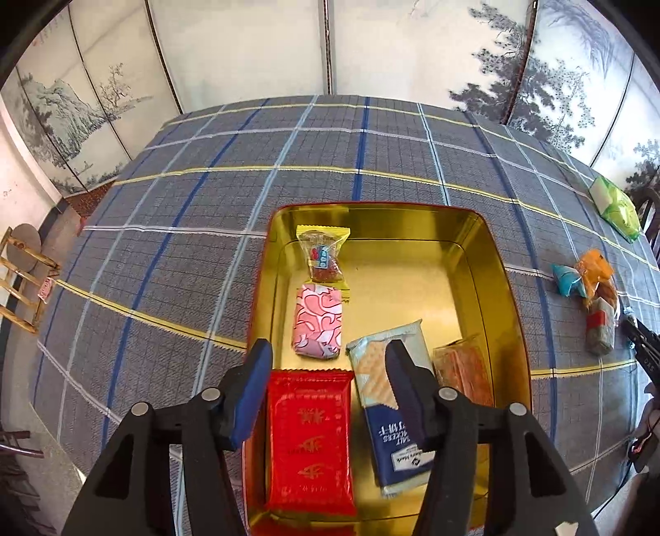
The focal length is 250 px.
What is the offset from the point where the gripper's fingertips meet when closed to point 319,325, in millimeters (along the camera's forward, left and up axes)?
(35, 6, 5)

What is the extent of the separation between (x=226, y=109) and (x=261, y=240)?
0.415 m

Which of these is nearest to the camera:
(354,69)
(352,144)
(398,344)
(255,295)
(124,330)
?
(398,344)

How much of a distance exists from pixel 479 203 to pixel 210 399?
1.043 ft

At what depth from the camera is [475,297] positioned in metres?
0.199

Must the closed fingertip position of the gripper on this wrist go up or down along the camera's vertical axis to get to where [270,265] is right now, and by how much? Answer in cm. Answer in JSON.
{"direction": "up", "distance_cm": 4.6}

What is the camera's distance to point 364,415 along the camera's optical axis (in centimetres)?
14.7

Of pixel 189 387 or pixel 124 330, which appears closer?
pixel 189 387

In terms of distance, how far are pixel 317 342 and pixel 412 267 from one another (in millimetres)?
110

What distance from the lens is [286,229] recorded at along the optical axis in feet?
0.664

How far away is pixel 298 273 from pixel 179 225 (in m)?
0.168

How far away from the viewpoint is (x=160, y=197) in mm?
290

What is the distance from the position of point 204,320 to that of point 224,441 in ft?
0.523

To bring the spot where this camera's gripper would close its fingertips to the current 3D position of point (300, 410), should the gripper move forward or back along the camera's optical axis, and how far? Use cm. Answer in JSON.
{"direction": "forward", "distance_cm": 2.0}

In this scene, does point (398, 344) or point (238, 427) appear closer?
point (238, 427)

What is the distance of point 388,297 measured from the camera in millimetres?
205

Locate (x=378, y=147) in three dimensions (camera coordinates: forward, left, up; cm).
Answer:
(31.1, -6.9, 18.2)

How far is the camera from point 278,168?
295 millimetres

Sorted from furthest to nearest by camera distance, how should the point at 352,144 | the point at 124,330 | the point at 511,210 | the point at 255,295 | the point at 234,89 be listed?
1. the point at 234,89
2. the point at 352,144
3. the point at 511,210
4. the point at 124,330
5. the point at 255,295

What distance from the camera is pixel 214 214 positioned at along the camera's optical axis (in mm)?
262

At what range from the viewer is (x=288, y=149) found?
31.6cm

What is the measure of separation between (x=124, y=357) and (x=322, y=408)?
20.0cm

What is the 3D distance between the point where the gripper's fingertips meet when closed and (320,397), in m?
0.050

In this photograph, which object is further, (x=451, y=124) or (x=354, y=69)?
(x=354, y=69)

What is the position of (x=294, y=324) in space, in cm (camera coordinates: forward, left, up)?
(16.9, 2.3, -3.0)

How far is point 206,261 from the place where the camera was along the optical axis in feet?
0.753

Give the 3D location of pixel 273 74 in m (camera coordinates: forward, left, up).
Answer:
(0.507, 0.147, 0.553)
